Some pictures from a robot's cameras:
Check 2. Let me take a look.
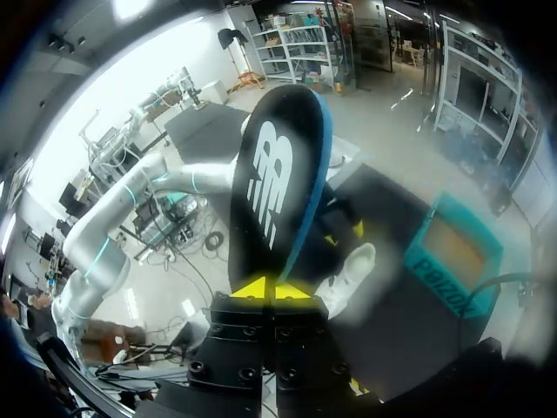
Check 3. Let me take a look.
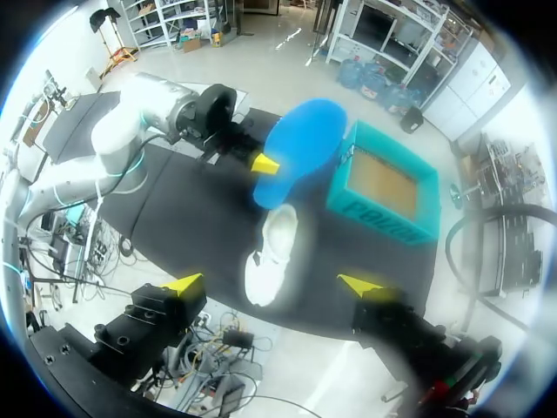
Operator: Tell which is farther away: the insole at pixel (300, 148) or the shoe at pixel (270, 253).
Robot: Between the insole at pixel (300, 148) and the shoe at pixel (270, 253), the one lying at greater depth is the shoe.
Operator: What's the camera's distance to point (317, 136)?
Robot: From where the picture was taken, point (317, 136) is about 0.21 metres away.
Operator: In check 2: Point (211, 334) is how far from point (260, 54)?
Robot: Between point (260, 54) and point (211, 334), the distance is 5.56 metres.
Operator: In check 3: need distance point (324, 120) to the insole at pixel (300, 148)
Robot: The distance of point (324, 120) from the insole at pixel (300, 148) is about 0.05 metres.
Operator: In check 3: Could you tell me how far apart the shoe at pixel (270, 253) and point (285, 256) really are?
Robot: The straight-line distance between the shoe at pixel (270, 253) and point (285, 256) is 0.06 metres.
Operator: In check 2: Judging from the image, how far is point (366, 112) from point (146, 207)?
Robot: Straight-line distance, point (366, 112) to point (146, 207): 3.34 metres.
